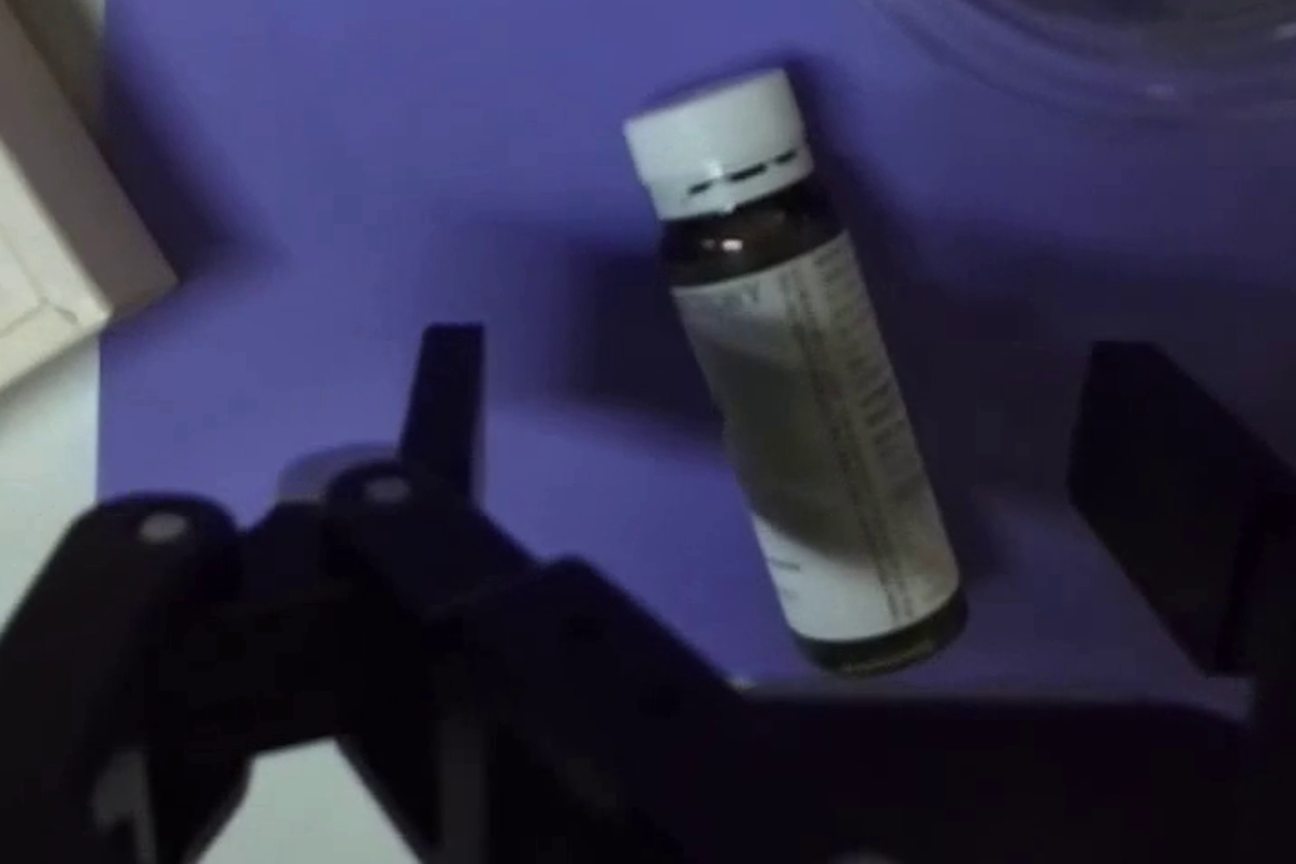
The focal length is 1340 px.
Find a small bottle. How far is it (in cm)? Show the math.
Location: (830, 440)
Opposite edges: (700, 91), (901, 666)
Apparent size = √((901 − 700)² + (666 − 91)²) = 609 px
True size ≈ 7.9 cm
Depth = focal length × true size / apparent size = 1340 × 7.9 / 609 = 17.4 cm
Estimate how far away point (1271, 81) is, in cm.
17.7
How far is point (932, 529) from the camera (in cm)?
17.4
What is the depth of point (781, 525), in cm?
17.3
